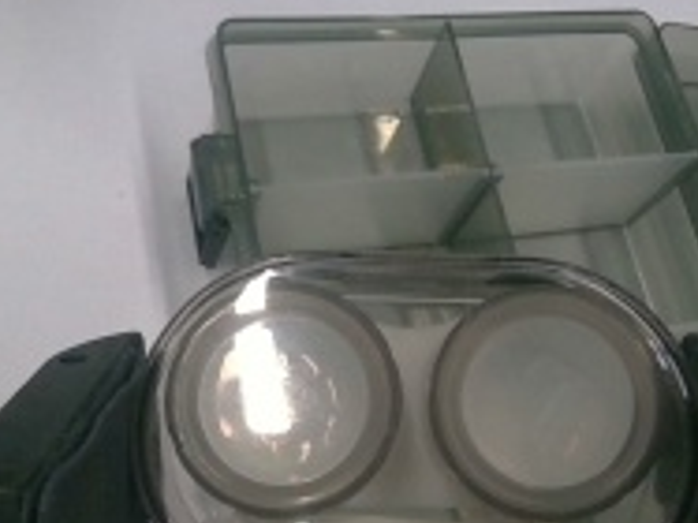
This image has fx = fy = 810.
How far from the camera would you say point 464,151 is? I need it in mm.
225 millimetres

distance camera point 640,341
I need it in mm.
86 millimetres

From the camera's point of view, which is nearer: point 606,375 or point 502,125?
point 606,375

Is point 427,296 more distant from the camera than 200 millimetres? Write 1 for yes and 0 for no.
0

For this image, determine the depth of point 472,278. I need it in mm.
87 millimetres

